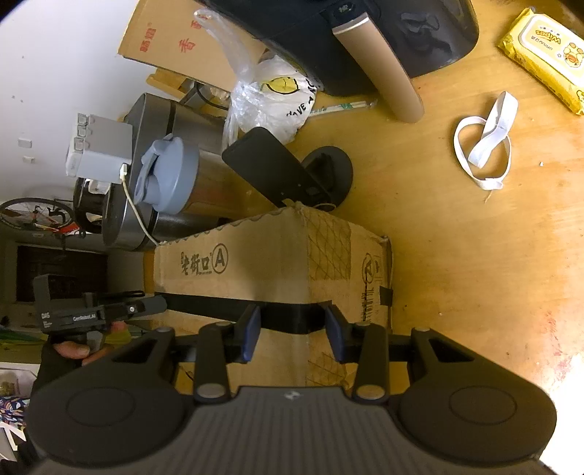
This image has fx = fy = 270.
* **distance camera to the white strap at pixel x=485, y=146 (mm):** 190
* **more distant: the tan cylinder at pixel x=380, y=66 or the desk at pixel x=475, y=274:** desk
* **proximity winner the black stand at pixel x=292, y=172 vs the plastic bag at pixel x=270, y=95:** black stand
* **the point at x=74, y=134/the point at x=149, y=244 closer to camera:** point at x=74, y=134
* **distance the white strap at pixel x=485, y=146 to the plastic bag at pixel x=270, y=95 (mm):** 264
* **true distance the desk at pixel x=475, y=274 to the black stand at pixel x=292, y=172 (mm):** 207
